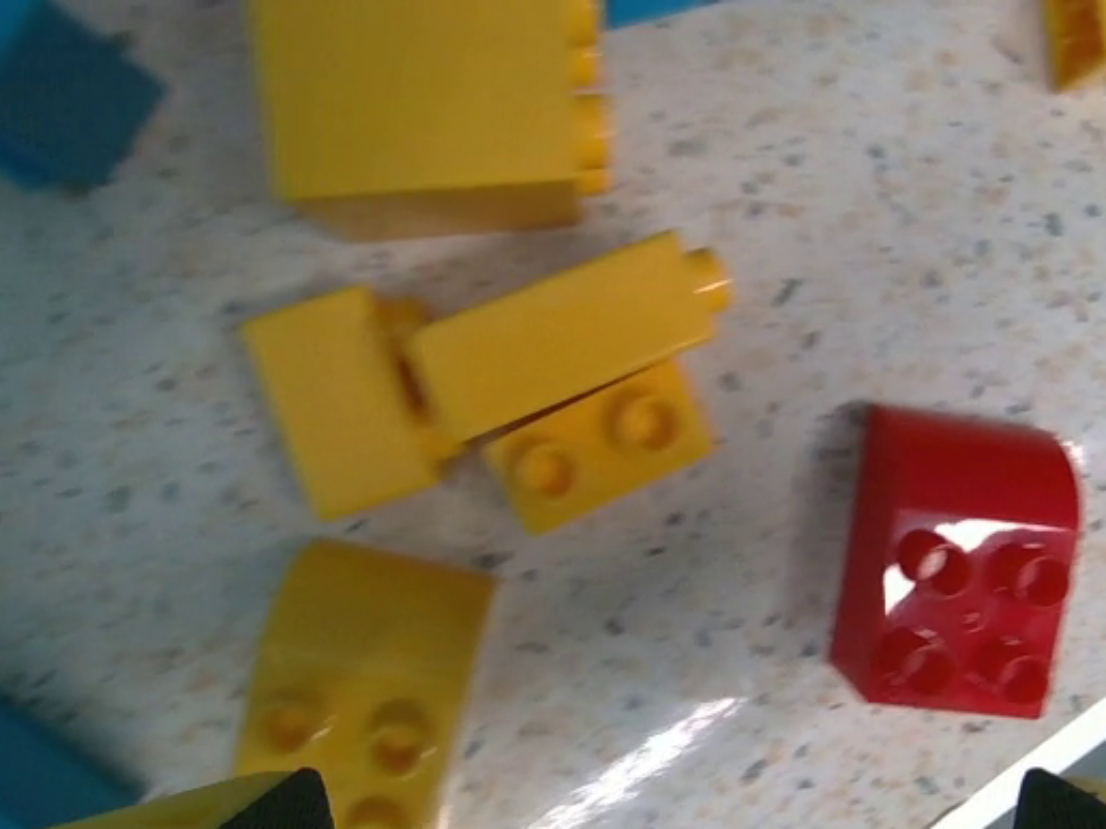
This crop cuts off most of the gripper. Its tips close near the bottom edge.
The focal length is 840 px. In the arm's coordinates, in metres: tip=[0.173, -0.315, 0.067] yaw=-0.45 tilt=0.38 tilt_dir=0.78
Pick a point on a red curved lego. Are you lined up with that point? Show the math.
Red curved lego: pixel (961, 562)
Going straight down, the gripper lands at: (635, 669)
Offset right in the image ≈ 0.049 m
Offset up in the image ≈ 0.022 m
Image right, in the arm's axes = (cos(yaw), sin(yaw)) = (cos(-0.45), sin(-0.45)) = (0.900, -0.435)
Image up, in the arm's axes = (-sin(yaw), cos(yaw)) = (0.435, 0.900)
Move = offset right × image right + offset up × image up = 0.049 × (0.900, -0.435) + 0.022 × (0.435, 0.900) = (0.054, -0.002) m
Goal = tip + move = (0.173, -0.315) + (0.054, -0.002) = (0.227, -0.317) m
Length of the move = √(0.054² + (-0.002)²) = 0.054 m
Lined up (within 0.02 m)? 0.054 ≥ 0.02, so no
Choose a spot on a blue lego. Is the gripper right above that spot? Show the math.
Blue lego: pixel (52, 97)
Going straight down, the gripper lands at: (635, 669)
Offset right in the image ≈ -0.080 m
Offset up in the image ≈ 0.088 m
Image right, in the arm's axes = (cos(yaw), sin(yaw)) = (cos(-0.45), sin(-0.45)) = (0.900, -0.435)
Image up, in the arm's axes = (-sin(yaw), cos(yaw)) = (0.435, 0.900)
Move = offset right × image right + offset up × image up = -0.080 × (0.900, -0.435) + 0.088 × (0.435, 0.900) = (-0.034, 0.114) m
Goal = tip + move = (0.173, -0.315) + (-0.034, 0.114) = (0.139, -0.201) m
Length of the move = √((-0.034)² + 0.114²) = 0.119 m
Lined up (within 0.02 m)? 0.119 ≥ 0.02, so no
